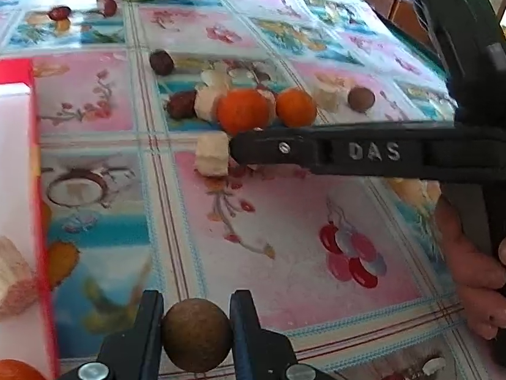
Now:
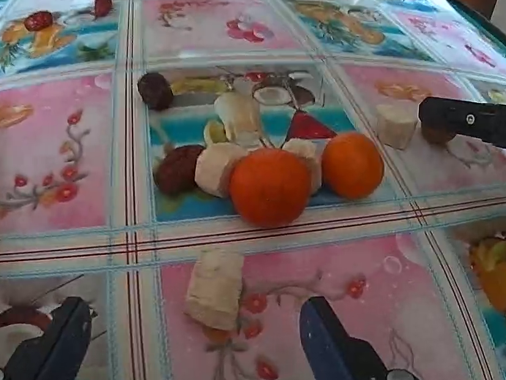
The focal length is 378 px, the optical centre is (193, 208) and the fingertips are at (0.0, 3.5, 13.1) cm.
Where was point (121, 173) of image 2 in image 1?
[141, 105]
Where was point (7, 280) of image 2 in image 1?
[64, 156]
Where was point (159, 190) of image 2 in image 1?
[169, 115]
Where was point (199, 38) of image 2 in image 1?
[186, 36]
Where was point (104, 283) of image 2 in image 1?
[137, 158]
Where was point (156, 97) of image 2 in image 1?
[163, 64]
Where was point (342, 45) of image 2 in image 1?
[293, 49]
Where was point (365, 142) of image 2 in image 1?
[305, 95]
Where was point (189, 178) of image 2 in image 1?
[189, 106]
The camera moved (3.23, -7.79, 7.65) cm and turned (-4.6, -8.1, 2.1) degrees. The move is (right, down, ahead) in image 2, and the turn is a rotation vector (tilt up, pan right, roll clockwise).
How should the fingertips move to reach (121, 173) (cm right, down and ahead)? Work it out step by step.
Same point in image 1: (141, 105)
Lens distortion: small
With the camera's turn undone = (141, 105) rotated by (4.6, 8.1, -2.1) degrees = (190, 74)
Shift in y = 74 - 173 = -99 px
Pixels from centre = 74 - 208 = -134 px
Depth = (focal length * move down - pixels from centre * move ahead) / shift = (378 * (-7.79) - (-134) * 7.65) / (-99) = (-2944.62 - (-1025.1)) / (-99) = -1919.52 / (-99) = 19.4 cm
Right of the camera = (x - centre x) * depth / focal length = (121 - 193) * 19.4 / 378 = -3.7 cm
Down from the camera = (y - centre y) * depth / focal length = (173 - 208) * 19.4 / 378 = -1.8 cm
From the fingertips = (right, down, depth) - fingertips = (-3.7, -1.8, 19.4) - (0.0, 3.5, 13.1) = (-3.7, -5.3, 6.3) cm
Between the fingers? no
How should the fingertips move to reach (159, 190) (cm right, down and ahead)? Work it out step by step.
Same point in image 1: (169, 115)
Lens distortion: small
With the camera's turn undone = (169, 115) rotated by (4.6, 8.1, -2.1) degrees = (219, 82)
Shift in y = 82 - 190 = -108 px
Pixels from centre = 82 - 208 = -126 px
Depth = (focal length * move down - pixels from centre * move ahead) / shift = (378 * (-7.79) - (-126) * 7.65) / (-108) = (-2944.62 - (-963.9)) / (-108) = -1980.72 / (-108) = 18.3 cm
Right of the camera = (x - centre x) * depth / focal length = (159 - 193) * 18.3 / 378 = -1.6 cm
Down from the camera = (y - centre y) * depth / focal length = (190 - 208) * 18.3 / 378 = -0.9 cm
From the fingertips = (right, down, depth) - fingertips = (-1.6, -0.9, 18.3) - (0.0, 3.5, 13.1) = (-1.6, -4.4, 5.2) cm
Between the fingers? no
